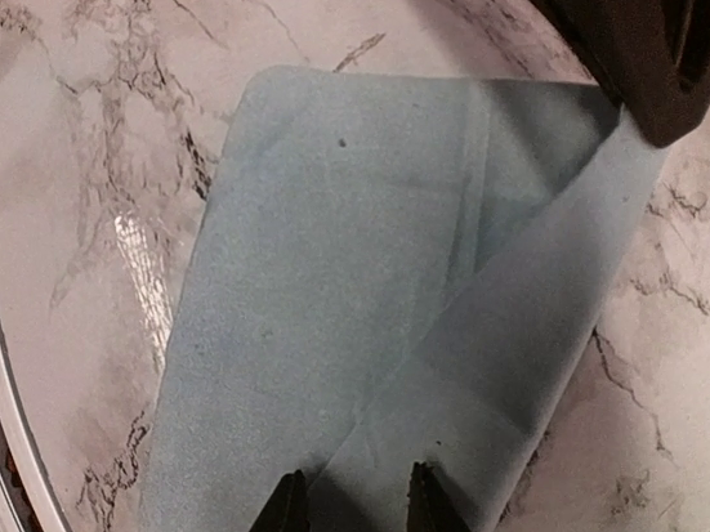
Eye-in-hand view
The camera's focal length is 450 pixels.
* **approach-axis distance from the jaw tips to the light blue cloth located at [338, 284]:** 0.031 metres
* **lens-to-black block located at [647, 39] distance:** 0.047 metres
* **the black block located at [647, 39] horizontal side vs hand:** Right
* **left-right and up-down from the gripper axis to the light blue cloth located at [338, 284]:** 0.004 metres left / 0.038 metres up
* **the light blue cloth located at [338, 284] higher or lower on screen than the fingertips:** Higher
